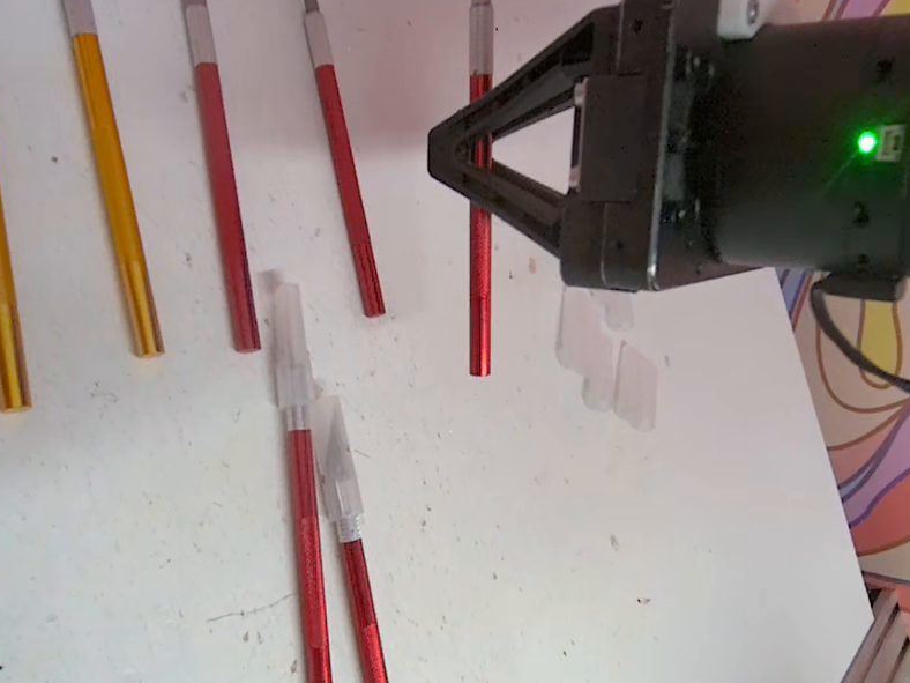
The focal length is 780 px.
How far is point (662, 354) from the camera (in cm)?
45.6
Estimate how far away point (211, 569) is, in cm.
23.8
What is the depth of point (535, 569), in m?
0.343
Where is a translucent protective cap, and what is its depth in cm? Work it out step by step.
Position in the image: (289, 333)
Opposite edges: (282, 282), (297, 408)
Size in the image = sqrt((297 - 282)^2 + (408 - 282)^2) = 127 px
Real size: about 4.1 cm
Depth = focal length * real size / size in the image = 780 * 4.1 / 127 = 25.2 cm
